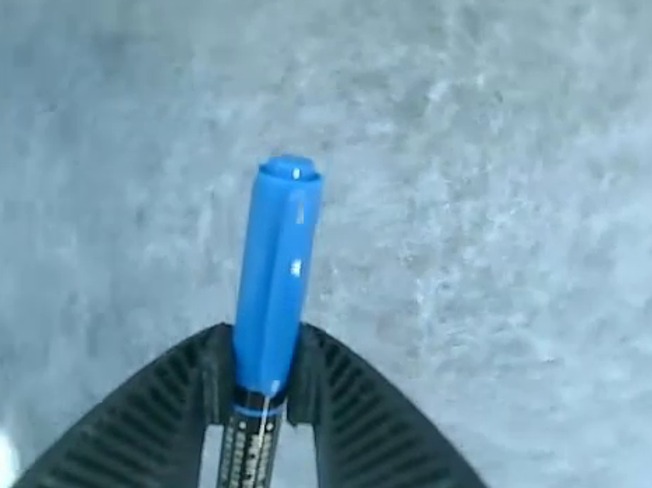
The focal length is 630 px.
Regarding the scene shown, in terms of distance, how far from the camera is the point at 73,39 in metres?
0.16

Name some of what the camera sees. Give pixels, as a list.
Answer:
- marker [279,245]

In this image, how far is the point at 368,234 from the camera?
176mm

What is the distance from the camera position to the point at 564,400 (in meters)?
0.19

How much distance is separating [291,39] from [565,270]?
98 mm

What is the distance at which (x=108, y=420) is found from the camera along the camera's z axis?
0.10 m

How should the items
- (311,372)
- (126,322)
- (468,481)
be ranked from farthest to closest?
(126,322)
(311,372)
(468,481)

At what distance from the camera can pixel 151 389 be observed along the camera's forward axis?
0.10 m

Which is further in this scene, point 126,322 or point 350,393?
point 126,322

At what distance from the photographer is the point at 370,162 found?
16.9cm

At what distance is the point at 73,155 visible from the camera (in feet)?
0.55

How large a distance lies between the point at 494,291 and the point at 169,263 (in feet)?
0.30

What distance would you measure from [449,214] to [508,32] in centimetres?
4.9

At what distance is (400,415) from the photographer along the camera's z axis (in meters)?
0.10

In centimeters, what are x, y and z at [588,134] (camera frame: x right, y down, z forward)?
(6.8, -2.8, 16.6)

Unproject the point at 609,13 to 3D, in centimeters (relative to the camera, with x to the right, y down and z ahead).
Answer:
(6.9, -5.6, 15.6)

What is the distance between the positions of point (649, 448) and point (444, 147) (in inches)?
4.53

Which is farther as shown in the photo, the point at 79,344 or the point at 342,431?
the point at 79,344
